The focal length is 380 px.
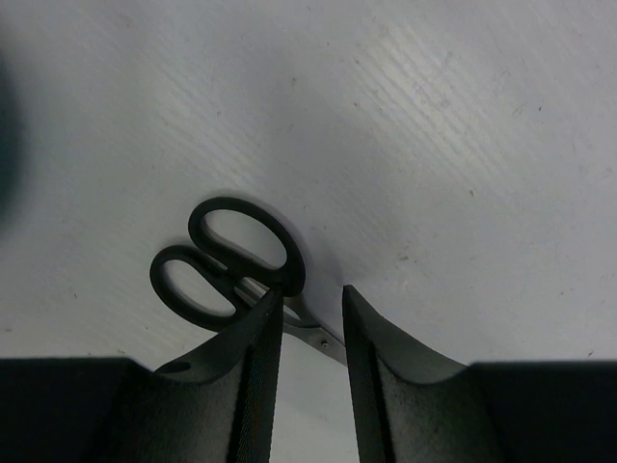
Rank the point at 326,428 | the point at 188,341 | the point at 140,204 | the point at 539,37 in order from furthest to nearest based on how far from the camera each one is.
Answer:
the point at 326,428, the point at 188,341, the point at 140,204, the point at 539,37

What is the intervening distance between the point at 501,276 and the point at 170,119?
0.14 metres

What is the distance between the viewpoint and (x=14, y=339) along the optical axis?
0.17 metres

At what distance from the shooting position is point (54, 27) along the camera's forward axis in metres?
0.12

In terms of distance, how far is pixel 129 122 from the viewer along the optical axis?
0.13m

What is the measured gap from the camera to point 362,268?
15.2 centimetres

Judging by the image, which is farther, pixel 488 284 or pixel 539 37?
pixel 488 284

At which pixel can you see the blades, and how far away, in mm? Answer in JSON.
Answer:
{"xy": [317, 335], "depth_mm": 165}

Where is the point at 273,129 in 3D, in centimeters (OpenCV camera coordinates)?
(-1.5, -3.7, 12.9)

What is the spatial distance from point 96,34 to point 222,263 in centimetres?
8.7

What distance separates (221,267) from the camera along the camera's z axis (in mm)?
151

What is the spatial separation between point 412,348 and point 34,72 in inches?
5.62

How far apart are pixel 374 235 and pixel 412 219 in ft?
0.05

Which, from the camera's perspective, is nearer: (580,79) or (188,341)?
(580,79)

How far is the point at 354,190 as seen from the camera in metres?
0.14

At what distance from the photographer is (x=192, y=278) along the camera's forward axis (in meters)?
0.15

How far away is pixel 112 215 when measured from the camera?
0.14m

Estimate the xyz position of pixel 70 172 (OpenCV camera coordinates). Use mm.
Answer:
(-89, -24, 137)
